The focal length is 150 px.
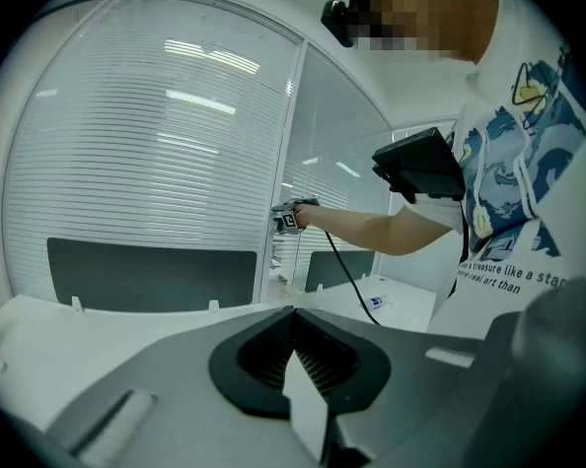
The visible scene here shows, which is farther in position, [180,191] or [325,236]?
[325,236]

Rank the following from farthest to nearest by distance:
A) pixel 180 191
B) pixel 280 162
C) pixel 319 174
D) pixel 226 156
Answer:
1. pixel 319 174
2. pixel 280 162
3. pixel 226 156
4. pixel 180 191

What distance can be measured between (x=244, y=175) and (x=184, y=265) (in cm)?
39.2

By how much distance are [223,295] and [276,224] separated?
35.7 cm

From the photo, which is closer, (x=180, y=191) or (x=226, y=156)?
(x=180, y=191)

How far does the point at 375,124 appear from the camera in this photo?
1.06m

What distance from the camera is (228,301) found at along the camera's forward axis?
52.9 cm

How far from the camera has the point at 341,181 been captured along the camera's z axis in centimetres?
87.0

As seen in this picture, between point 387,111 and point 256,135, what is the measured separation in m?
1.47

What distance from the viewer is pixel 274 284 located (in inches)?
26.32

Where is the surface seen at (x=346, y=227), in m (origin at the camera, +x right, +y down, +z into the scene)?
(0.140, -0.018, 0.374)

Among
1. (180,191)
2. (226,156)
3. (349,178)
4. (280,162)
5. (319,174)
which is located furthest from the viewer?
(349,178)

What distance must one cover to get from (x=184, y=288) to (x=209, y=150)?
1.628ft

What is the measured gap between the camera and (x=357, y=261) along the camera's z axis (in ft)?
3.39

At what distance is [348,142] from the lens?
869mm

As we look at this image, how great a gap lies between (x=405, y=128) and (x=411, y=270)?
143.6 cm

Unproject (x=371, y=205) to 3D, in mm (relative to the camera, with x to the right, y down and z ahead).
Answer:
(635, -233, 1116)

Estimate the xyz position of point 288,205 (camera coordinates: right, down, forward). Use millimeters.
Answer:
(-16, -103, 527)

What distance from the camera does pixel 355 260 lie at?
101.2 centimetres

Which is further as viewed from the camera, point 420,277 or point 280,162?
point 420,277

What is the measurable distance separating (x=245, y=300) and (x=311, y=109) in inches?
39.63

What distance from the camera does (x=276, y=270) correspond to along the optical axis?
666 mm

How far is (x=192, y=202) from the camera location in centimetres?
45.3
